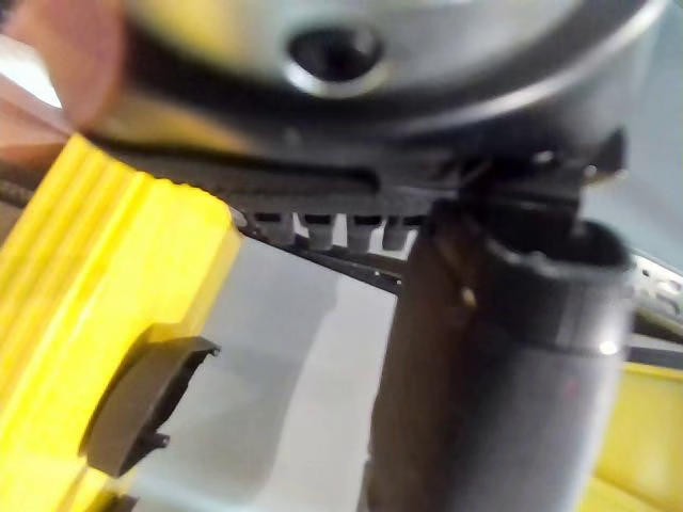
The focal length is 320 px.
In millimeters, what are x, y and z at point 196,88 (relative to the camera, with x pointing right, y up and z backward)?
(-25, 30, -51)

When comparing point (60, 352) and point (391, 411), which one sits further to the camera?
point (60, 352)

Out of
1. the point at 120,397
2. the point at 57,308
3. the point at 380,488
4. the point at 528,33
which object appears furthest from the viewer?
the point at 120,397

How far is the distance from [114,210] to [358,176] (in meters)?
0.22

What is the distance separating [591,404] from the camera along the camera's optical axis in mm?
44

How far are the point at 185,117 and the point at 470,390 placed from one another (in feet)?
0.21

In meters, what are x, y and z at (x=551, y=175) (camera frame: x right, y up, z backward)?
(0.034, 0.017, -0.054)

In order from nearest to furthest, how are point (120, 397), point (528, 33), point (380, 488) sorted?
point (528, 33) → point (380, 488) → point (120, 397)

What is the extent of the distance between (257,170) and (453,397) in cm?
5.5

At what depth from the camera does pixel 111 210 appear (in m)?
0.21

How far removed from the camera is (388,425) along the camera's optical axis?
6.3cm

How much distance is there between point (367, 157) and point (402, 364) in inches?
1.56

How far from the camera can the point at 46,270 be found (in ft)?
0.64

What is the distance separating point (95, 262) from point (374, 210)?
0.22 m

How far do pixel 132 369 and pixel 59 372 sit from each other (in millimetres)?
132

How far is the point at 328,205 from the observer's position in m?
0.08

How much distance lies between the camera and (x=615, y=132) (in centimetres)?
5.2

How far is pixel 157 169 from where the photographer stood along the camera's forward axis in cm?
6.7

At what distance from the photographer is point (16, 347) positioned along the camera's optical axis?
18.9 centimetres

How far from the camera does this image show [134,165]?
0.219 ft

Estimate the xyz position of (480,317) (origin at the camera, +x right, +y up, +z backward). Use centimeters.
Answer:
(1.9, -0.6, -4.7)

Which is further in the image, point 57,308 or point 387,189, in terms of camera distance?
point 57,308

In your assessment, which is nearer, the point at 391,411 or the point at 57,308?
the point at 391,411
